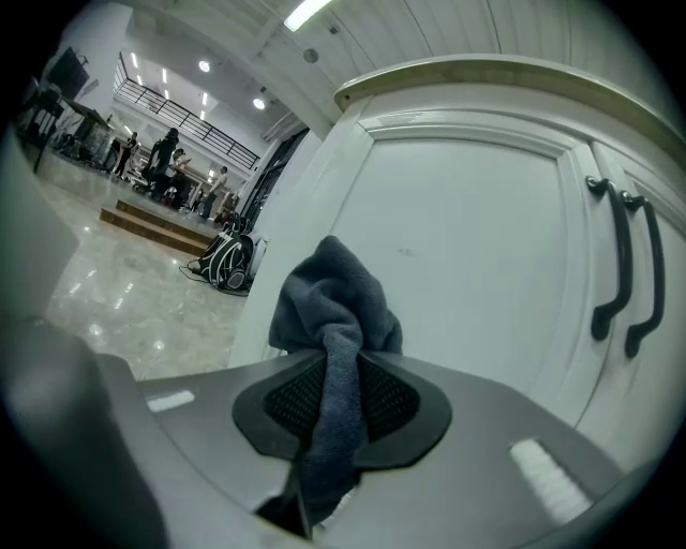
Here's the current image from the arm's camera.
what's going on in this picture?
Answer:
a gripper is holding a dark bluish-grey cloth in front of a white cabinet, with several people on a raised platform in the background.
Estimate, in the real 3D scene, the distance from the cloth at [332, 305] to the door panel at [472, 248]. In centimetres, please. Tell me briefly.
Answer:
9.7cm or so.
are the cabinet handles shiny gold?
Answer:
no, they're black
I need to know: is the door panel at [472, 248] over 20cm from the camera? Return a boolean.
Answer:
False
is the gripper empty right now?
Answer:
no, it's holding something
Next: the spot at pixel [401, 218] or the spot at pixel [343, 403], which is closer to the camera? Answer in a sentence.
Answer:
I'd say the spot at pixel [343, 403].
